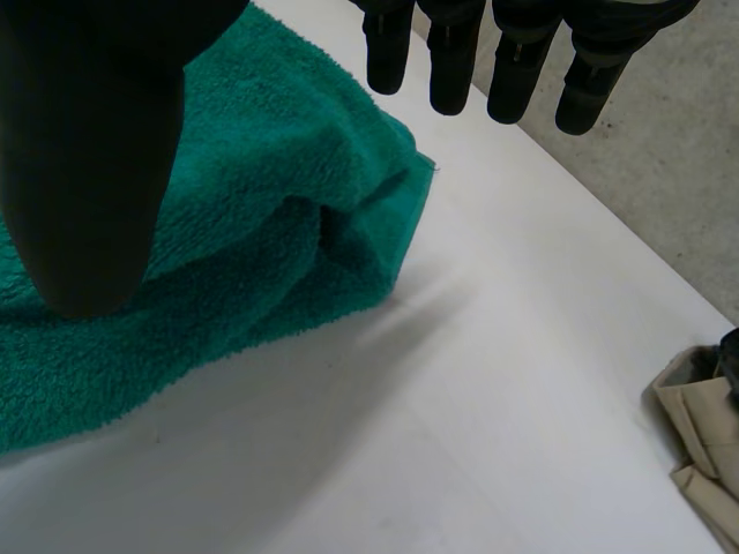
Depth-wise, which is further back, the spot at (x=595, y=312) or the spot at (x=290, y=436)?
spot at (x=595, y=312)

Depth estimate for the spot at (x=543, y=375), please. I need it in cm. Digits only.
29.3

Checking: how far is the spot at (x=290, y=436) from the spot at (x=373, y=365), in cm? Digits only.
5.9

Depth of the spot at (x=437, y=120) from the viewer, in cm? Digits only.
49.0

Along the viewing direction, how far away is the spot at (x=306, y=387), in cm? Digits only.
20.0

